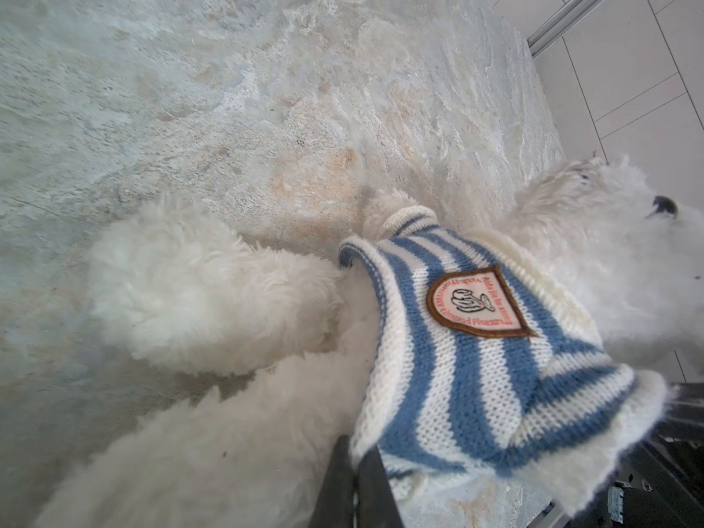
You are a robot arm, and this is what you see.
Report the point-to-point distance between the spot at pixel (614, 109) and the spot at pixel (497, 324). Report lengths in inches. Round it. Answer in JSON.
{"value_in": 29}
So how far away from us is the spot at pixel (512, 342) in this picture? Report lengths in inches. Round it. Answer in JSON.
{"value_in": 4}
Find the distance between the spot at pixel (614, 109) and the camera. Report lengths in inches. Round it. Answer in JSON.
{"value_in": 23}
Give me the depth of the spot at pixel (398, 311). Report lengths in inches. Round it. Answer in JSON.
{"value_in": 4}
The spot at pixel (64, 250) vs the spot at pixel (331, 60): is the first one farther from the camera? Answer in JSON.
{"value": false}
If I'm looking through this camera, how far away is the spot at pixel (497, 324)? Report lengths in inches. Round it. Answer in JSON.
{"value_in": 4}
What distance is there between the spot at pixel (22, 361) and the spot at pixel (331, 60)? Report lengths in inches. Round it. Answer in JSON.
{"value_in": 11}
